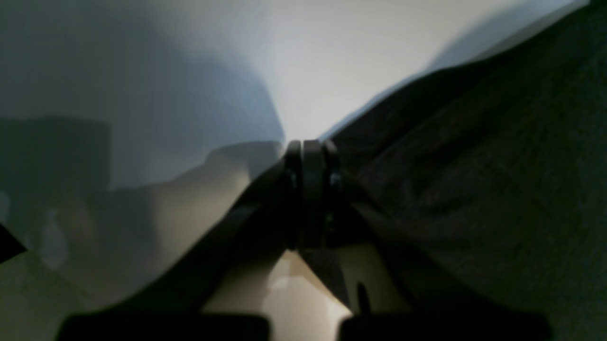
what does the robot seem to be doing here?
it looks like it's handling a piece of cloth, maybe to fold or straighten it.

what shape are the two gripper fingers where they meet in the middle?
they're narrow and straight, like two thin upright bars side by side.

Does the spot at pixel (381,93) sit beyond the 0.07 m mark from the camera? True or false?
True.

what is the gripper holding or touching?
it seems to be pinching or touching the edge of a dark piece of fabric.

